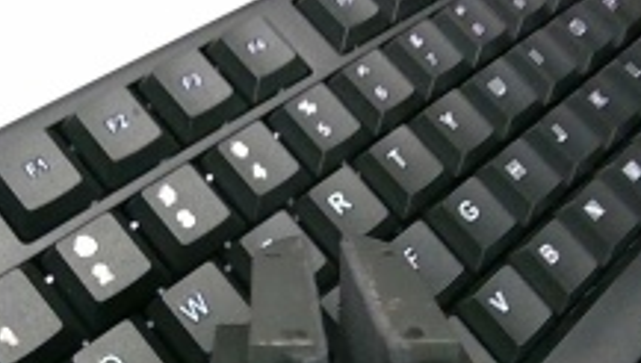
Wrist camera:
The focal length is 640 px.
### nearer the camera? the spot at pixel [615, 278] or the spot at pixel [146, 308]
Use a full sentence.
Out of the spot at pixel [615, 278] and the spot at pixel [146, 308], closest to the camera is the spot at pixel [146, 308].

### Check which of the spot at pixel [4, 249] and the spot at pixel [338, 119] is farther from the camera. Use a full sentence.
Seen from the camera, of the spot at pixel [4, 249] and the spot at pixel [338, 119] the further one is the spot at pixel [338, 119].

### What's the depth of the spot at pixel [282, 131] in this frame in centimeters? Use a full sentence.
The distance from the camera to the spot at pixel [282, 131] comes out to 14.3 cm.

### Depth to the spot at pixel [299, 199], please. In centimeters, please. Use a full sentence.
Measured from the camera, the spot at pixel [299, 199] is 13.5 cm away.

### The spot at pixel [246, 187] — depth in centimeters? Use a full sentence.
The depth of the spot at pixel [246, 187] is 13.0 cm.

